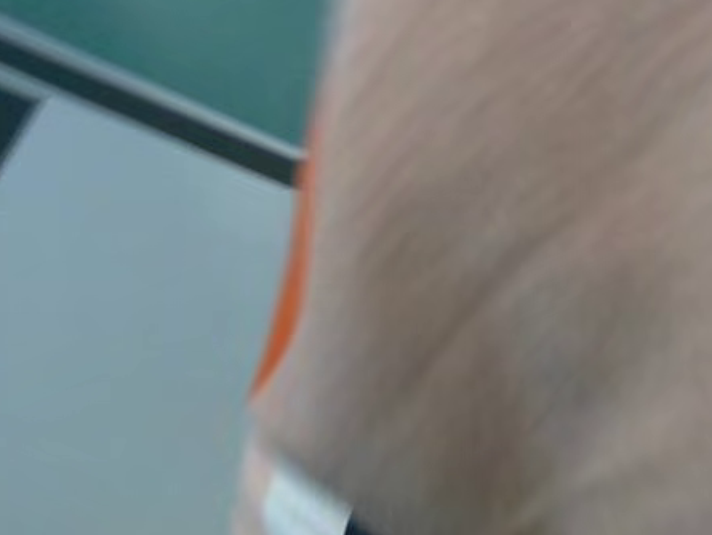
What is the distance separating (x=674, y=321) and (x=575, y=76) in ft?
0.095

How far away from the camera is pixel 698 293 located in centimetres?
6.3

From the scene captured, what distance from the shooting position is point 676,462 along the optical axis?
61 millimetres

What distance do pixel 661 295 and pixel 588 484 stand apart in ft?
0.069

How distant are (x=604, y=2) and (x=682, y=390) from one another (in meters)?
0.043

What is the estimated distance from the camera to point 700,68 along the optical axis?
6.8 centimetres

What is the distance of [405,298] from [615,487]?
0.099 feet

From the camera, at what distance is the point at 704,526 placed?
0.194 feet

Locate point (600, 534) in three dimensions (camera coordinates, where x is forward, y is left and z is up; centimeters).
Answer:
(6.3, -2.5, -2.7)

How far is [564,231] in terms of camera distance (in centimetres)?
7.0

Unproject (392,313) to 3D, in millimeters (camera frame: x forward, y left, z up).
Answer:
(75, -4, -5)

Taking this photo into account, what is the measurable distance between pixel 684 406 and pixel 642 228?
1.9 centimetres

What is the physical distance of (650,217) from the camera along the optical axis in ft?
0.220

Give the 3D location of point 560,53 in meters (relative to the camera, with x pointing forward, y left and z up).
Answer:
(0.072, -0.023, 0.024)

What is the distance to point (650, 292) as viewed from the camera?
0.216ft

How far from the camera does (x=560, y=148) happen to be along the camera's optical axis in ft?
0.235

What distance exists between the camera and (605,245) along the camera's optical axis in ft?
0.223
